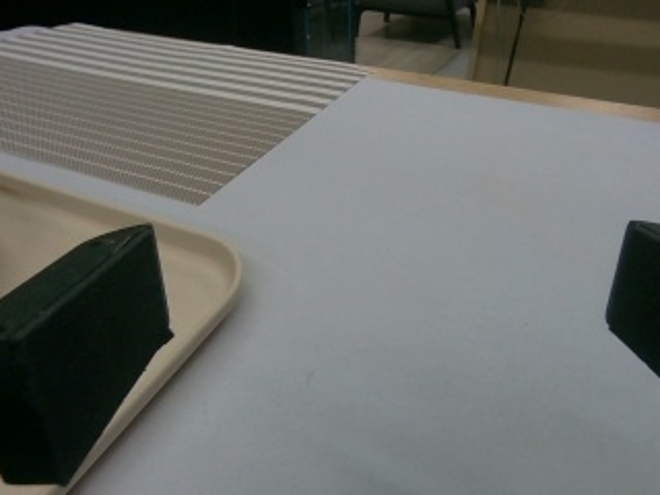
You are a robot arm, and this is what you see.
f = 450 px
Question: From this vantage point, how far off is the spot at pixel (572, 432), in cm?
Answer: 14.9

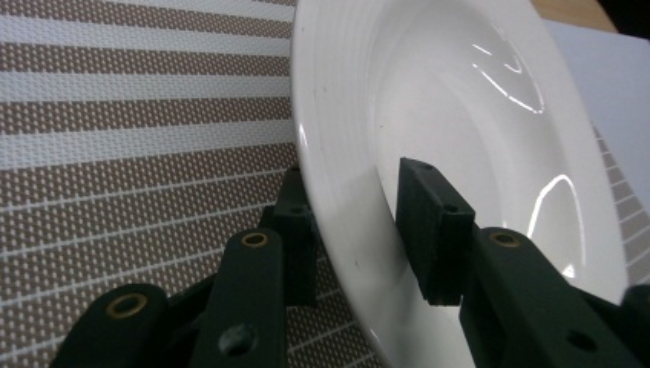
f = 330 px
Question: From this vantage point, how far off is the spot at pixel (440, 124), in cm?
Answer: 16.5

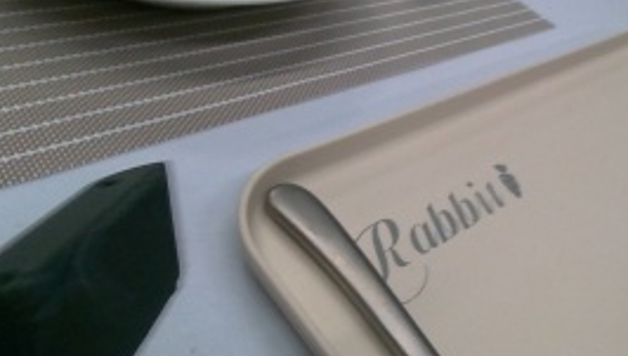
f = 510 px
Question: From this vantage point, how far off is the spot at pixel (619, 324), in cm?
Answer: 18.0

